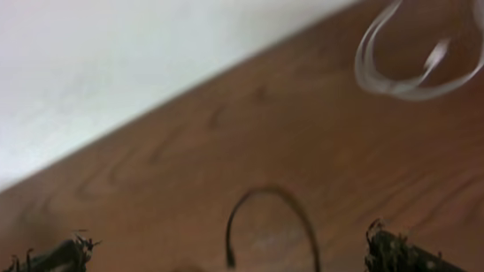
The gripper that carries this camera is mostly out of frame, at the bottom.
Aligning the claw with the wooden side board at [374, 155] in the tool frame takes 20.7 centimetres to the right and 8.5 centimetres down.
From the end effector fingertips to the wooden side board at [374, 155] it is 35.6 centimetres.
